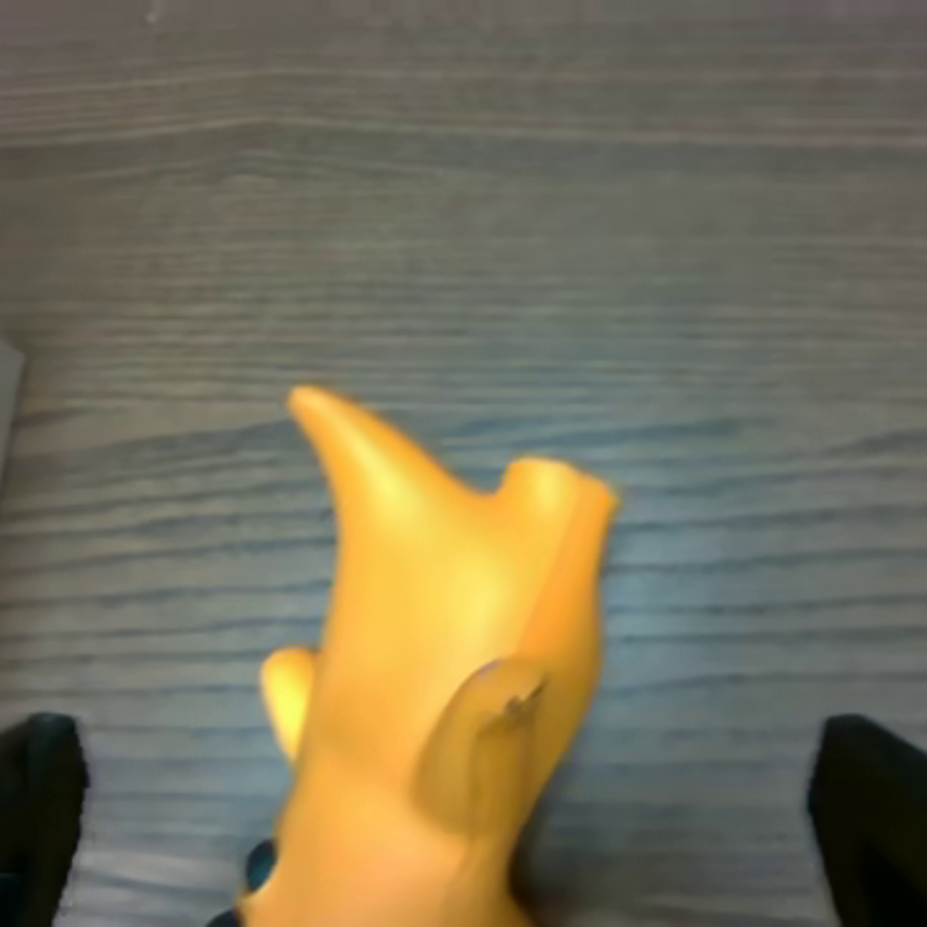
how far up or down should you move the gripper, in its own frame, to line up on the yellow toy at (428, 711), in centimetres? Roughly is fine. 3 down
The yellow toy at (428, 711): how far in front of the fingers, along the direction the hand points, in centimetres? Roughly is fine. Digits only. 5
